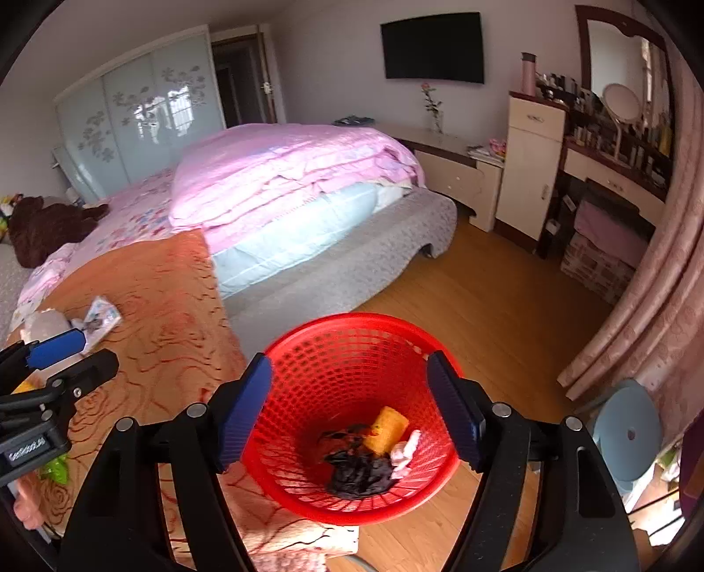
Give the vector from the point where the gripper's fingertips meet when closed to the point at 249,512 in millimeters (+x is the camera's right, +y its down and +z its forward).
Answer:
(-75, 128, 9)

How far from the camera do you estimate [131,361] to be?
0.198 meters

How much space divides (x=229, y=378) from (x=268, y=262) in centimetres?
56.9

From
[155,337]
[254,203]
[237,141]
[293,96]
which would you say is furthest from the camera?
[293,96]

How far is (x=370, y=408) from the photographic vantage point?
0.366 metres

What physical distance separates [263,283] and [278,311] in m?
0.099

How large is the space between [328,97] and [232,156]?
2454 mm

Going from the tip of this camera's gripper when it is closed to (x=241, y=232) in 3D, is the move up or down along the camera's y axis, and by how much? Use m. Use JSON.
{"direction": "up", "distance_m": 0.200}

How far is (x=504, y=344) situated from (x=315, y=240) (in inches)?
29.32

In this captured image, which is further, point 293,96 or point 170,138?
point 293,96

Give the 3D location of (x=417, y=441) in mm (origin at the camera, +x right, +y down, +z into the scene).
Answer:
(86, 191, 296)

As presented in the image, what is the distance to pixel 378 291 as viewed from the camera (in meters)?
1.045

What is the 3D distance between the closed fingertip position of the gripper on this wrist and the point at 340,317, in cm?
15.7

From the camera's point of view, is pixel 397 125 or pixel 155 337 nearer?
pixel 155 337

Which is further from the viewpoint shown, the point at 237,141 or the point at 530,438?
the point at 237,141

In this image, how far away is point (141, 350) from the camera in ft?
0.682

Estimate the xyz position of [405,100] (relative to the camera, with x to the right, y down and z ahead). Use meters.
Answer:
(0.447, -1.532, 1.774)

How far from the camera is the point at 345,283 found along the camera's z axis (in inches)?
36.00

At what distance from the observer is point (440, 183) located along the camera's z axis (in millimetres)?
1478

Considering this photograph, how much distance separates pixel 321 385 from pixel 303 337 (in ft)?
0.292

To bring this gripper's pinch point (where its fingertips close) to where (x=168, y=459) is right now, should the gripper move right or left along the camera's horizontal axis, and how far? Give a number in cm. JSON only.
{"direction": "left", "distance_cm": 5.6}

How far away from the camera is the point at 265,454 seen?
0.683 ft

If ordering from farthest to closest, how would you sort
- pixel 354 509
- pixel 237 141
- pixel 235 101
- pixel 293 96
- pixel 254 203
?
1. pixel 293 96
2. pixel 235 101
3. pixel 237 141
4. pixel 254 203
5. pixel 354 509

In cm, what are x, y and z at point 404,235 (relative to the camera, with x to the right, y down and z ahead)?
(19.8, -19.7, 96.5)

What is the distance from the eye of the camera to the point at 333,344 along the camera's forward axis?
0.297 metres

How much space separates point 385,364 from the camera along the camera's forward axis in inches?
12.19

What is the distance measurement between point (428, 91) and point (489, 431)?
6.117 ft
